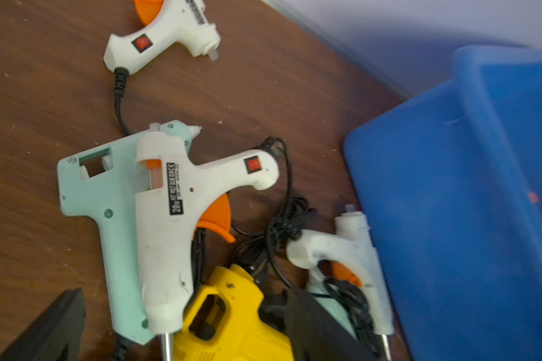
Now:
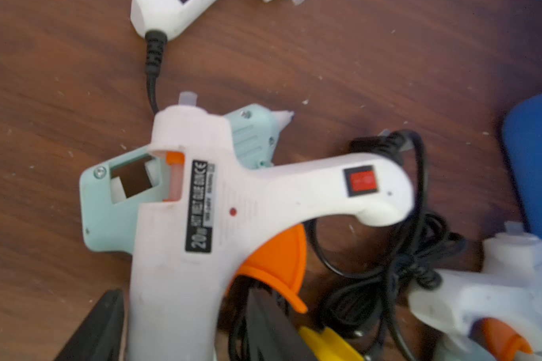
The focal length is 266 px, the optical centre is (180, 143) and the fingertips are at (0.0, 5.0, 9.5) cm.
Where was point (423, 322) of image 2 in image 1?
[296, 266]
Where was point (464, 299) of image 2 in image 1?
[313, 243]
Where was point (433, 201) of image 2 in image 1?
[303, 191]
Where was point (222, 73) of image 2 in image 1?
[164, 99]
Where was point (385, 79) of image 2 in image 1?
[271, 112]
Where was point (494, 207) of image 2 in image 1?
[341, 197]
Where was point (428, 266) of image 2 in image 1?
[295, 225]
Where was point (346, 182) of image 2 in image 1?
[245, 166]
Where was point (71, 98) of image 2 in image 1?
[60, 107]
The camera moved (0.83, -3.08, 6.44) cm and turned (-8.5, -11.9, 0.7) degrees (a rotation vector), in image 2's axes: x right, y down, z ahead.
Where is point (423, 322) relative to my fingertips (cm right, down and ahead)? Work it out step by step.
Same point in image 1: (296, 266)
Lens distortion: small
With the camera's turn undone = (296, 266) rotated by (8.5, 11.9, -0.7) degrees = (361, 230)
Disparity in y = 230 - 322 = -92 px
Pixels from centre = 230 - 143 = 87 px
Depth = (focal length * move down - pixels from centre * move ahead) / disparity = (266 * (-3.08) - 87 * 6.44) / (-92) = (-819.28 - 560.28) / (-92) = -1379.56 / (-92) = 15.0 cm
Right of the camera ≈ 13.8 cm
Down from the camera ≈ 9.4 cm
Offset = (right, down, depth) - fingertips = (13.8, 9.4, 15.0) - (0.0, 5.0, 9.5) = (13.8, 4.4, 5.5) cm
Would closing now pinch that exact spot? no
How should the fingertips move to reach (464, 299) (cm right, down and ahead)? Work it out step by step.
Same point in image 1: (313, 243)
Lens distortion: small
With the camera's turn undone = (313, 243) rotated by (8.5, 11.9, -0.7) degrees = (384, 208)
Disparity in y = 208 - 299 = -91 px
Pixels from centre = 208 - 143 = 65 px
Depth = (focal length * move down - pixels from centre * move ahead) / disparity = (266 * (-3.08) - 65 * 6.44) / (-91) = (-819.28 - 418.6) / (-91) = -1237.88 / (-91) = 13.6 cm
Right of the camera ≈ 14.6 cm
Down from the camera ≈ 7.5 cm
Offset = (right, down, depth) - fingertips = (14.6, 7.5, 13.6) - (0.0, 5.0, 9.5) = (14.6, 2.5, 4.1) cm
Would closing now pinch that exact spot? no
